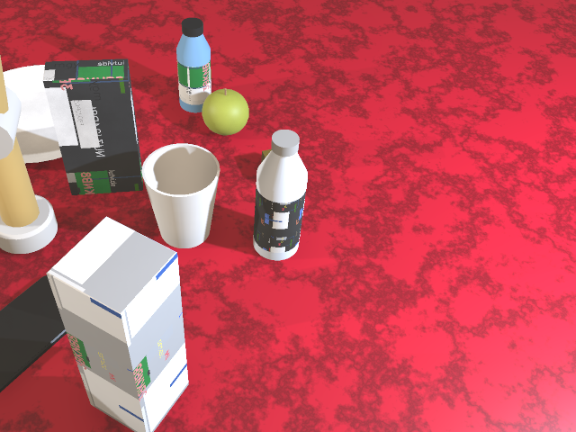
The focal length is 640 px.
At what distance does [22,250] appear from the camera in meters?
0.77

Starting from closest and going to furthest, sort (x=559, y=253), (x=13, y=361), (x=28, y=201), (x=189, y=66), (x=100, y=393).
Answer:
(x=100, y=393) → (x=13, y=361) → (x=28, y=201) → (x=559, y=253) → (x=189, y=66)

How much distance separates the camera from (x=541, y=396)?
702 millimetres

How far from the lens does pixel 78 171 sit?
819mm

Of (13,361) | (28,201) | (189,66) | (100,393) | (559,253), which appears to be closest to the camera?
(100,393)

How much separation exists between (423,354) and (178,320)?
0.979ft

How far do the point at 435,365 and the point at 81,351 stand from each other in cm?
38.1

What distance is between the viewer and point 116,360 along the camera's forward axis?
0.54 meters

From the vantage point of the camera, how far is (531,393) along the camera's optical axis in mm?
703

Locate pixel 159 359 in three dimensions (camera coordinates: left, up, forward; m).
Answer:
(0.115, -0.129, 0.577)

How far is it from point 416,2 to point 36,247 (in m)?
0.87

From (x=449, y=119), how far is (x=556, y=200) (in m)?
0.21

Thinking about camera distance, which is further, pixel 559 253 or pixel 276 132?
pixel 559 253

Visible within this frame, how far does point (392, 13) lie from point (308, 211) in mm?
554

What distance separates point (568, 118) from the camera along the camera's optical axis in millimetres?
1042

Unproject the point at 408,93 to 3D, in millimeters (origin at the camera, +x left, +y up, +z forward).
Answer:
(-198, 202, 1056)

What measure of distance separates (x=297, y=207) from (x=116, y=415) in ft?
0.96

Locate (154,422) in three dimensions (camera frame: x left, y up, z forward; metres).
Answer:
(0.132, -0.204, 0.633)

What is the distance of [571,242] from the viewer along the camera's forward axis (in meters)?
0.86

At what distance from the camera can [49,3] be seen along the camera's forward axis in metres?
1.16

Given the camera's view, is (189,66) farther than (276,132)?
Yes

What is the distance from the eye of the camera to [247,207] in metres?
0.86
